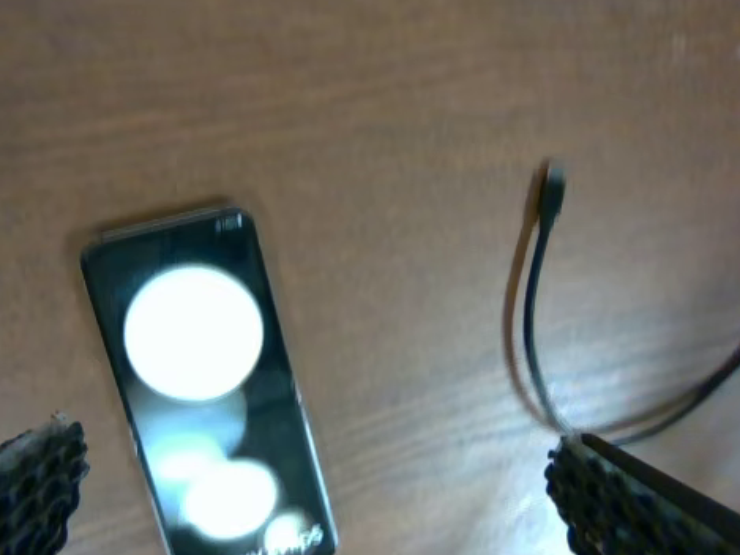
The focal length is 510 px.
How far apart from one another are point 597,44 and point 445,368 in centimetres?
18.0

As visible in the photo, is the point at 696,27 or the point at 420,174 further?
the point at 696,27

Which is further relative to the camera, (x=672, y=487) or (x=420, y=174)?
(x=420, y=174)

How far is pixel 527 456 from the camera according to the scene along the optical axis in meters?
0.264

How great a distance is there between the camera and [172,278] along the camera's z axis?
0.204 m

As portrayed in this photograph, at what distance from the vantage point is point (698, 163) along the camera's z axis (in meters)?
0.287

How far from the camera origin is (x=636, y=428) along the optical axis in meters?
0.283

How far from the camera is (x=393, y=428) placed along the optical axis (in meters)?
0.243

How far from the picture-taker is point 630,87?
0.273 m

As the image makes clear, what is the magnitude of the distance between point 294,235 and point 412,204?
0.188ft

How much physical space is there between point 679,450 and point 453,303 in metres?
0.159

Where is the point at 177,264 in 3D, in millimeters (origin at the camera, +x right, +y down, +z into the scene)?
(-79, -5, 204)

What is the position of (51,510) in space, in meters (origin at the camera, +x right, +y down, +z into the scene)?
(-0.054, 0.039, 0.081)

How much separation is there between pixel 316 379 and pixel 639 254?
0.181 m

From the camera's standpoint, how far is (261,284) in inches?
8.49

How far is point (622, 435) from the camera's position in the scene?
0.920 feet

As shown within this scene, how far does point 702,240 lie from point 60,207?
1.046 feet

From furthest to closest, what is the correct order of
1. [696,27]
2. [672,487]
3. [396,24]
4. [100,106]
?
[696,27] → [396,24] → [100,106] → [672,487]

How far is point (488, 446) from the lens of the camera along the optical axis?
0.845ft

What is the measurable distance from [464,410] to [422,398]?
0.077 ft

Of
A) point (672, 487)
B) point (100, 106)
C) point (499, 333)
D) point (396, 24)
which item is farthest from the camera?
point (499, 333)

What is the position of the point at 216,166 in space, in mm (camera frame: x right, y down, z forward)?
(-66, -48, 214)

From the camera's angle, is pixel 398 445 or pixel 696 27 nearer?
pixel 398 445
